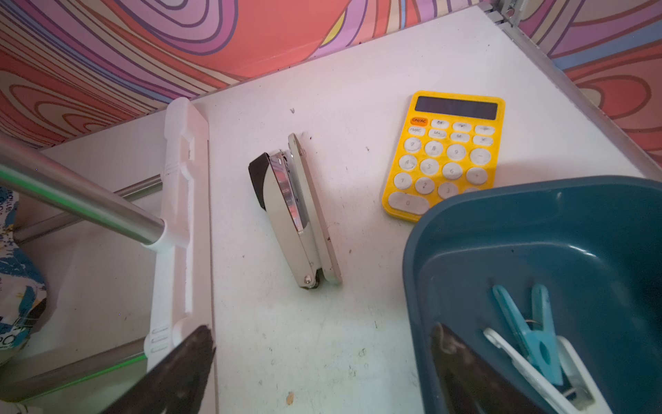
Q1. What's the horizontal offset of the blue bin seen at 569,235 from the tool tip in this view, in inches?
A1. 7 inches right.

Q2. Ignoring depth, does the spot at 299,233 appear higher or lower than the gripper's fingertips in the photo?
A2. Higher.

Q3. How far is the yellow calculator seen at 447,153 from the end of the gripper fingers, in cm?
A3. Approx. 20 centimetres.

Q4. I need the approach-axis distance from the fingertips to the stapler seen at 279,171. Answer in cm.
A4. Approx. 17 centimetres.

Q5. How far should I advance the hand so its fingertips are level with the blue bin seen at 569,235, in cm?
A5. Approx. 8 centimetres.

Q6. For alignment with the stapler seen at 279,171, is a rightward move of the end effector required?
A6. No.

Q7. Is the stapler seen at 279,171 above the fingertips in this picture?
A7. Yes.

